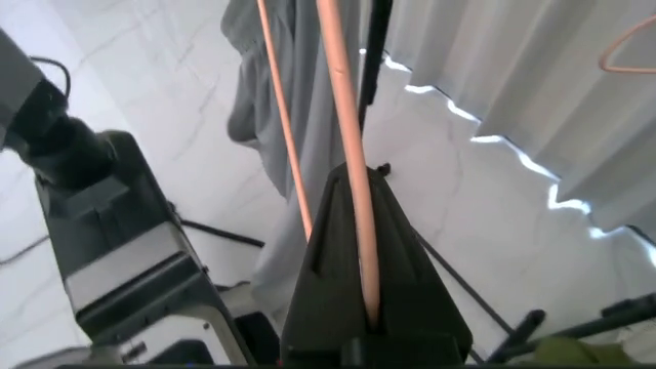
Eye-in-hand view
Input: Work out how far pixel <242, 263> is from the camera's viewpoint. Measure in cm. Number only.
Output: 112
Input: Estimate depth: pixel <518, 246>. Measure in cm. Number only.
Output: 120
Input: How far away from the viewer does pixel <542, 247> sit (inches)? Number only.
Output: 47
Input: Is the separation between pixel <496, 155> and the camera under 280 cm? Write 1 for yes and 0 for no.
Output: 1
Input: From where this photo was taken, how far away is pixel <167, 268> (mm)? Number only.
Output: 421
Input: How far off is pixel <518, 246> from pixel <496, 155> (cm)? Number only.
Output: 43
